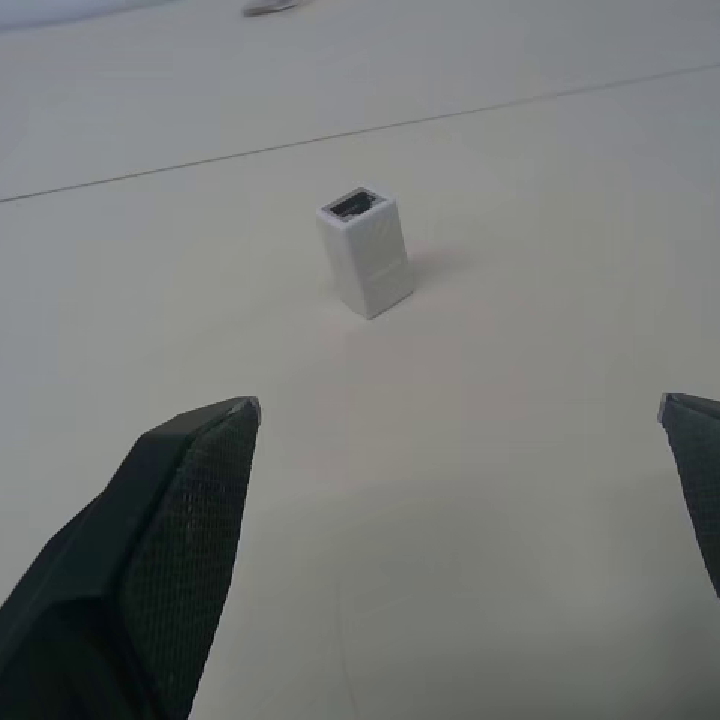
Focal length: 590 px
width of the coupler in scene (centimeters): 2.5
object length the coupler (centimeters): 4.0
